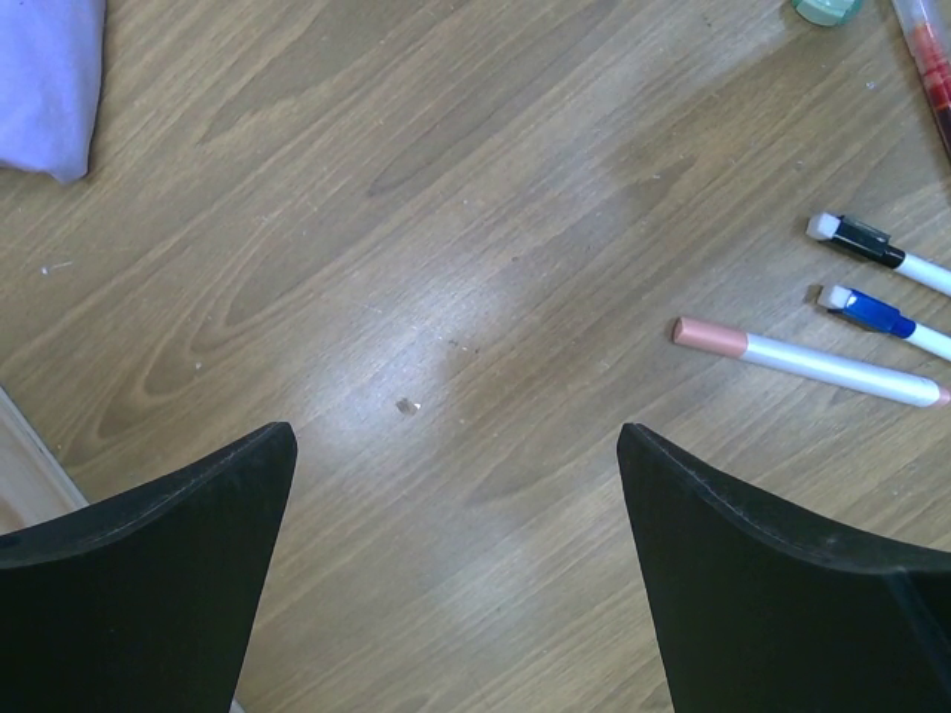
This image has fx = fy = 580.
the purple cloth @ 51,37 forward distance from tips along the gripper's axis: 19.6 cm
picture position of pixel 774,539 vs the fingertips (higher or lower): lower
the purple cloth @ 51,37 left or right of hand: left
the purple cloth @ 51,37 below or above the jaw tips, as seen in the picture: above
